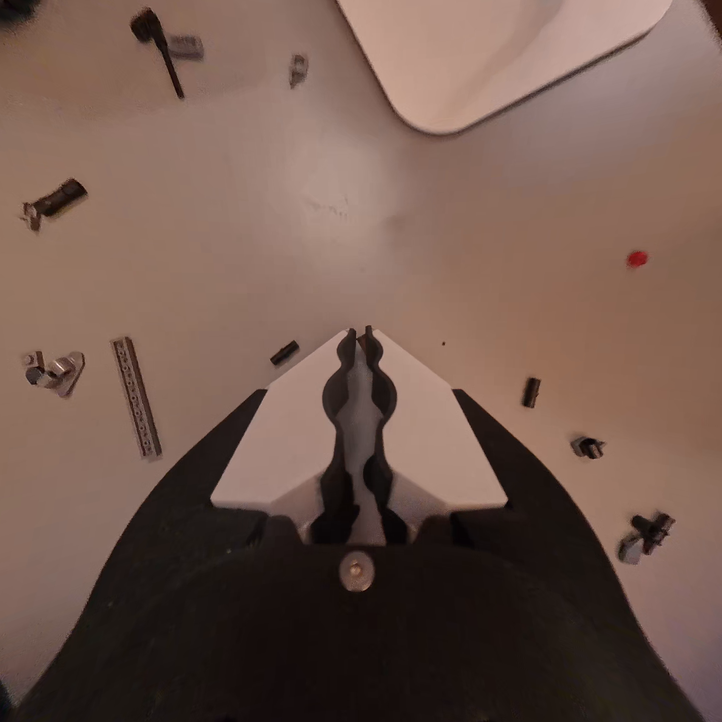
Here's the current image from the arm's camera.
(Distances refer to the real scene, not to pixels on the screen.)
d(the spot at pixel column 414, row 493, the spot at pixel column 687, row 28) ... 11.4 inches.
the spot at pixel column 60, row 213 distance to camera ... 6.4 inches.
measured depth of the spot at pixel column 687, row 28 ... 6.6 inches.
